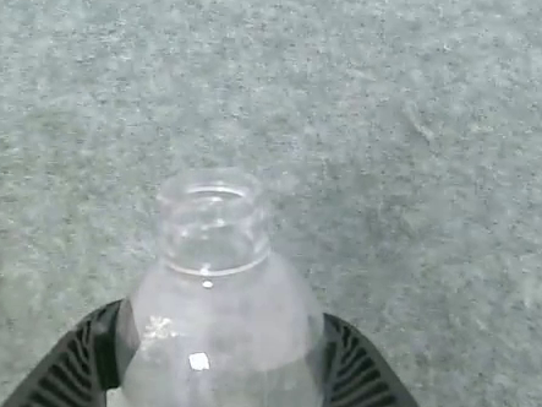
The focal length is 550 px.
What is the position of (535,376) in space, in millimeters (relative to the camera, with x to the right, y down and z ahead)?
(127, 83, 268)

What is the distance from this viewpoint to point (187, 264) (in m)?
0.117

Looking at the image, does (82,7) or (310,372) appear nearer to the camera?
(310,372)

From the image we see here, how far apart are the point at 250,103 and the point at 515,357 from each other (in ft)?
0.635

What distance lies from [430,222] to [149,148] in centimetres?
15.8

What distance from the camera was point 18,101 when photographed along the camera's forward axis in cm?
31.8

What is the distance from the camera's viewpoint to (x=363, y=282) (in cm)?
28.1

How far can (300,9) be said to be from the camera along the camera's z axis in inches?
14.02

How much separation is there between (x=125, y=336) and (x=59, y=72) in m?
0.252

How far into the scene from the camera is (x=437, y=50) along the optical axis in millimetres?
347

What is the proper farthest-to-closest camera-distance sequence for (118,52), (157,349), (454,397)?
(118,52) → (454,397) → (157,349)

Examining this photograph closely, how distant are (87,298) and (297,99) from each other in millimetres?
162

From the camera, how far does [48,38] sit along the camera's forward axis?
1.112 feet

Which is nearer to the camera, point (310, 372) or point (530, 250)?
point (310, 372)

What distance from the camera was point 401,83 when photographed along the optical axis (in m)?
0.336

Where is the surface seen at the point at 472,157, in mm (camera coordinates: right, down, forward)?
(113, -25, 317)

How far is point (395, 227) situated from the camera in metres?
0.296

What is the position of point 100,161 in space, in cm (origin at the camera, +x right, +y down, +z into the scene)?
(-9.4, -2.3, 30.3)

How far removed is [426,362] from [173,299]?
0.610 feet

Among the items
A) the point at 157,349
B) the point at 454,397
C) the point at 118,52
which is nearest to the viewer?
the point at 157,349

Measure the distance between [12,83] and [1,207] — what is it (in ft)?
0.265

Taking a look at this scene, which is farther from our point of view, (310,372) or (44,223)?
(44,223)

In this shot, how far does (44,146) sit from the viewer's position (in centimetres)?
30.6
